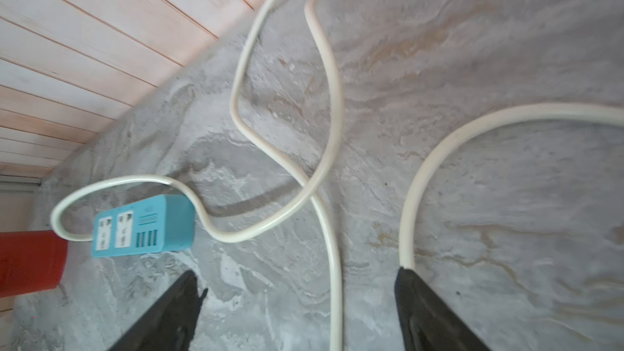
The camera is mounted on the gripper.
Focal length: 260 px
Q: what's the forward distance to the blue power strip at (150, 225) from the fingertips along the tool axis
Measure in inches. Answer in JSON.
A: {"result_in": 5.1}
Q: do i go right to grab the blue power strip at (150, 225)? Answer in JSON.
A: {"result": false}
